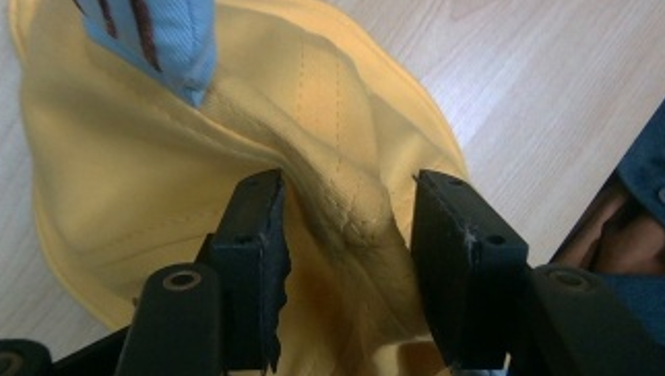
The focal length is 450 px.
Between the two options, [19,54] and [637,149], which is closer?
[19,54]

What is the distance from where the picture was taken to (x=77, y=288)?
0.179 metres

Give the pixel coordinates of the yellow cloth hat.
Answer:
(180, 172)

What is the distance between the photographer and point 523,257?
0.247 ft

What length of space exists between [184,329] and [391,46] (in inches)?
7.61

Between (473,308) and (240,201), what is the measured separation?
48mm

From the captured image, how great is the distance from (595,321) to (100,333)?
19.3 cm

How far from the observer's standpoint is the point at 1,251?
0.180 m

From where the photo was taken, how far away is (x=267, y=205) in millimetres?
88

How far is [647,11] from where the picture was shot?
0.264m

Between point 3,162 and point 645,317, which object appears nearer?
point 3,162

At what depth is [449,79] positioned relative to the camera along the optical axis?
0.764 feet

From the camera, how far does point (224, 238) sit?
0.077m

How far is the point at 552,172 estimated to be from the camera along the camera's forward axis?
25.0 cm

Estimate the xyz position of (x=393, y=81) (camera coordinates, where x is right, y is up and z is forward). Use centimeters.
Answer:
(2.7, 4.8, 20.7)

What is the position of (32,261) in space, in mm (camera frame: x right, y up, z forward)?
(-128, -31, 183)

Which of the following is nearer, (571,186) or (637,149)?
(571,186)

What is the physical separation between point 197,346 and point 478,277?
0.046 meters
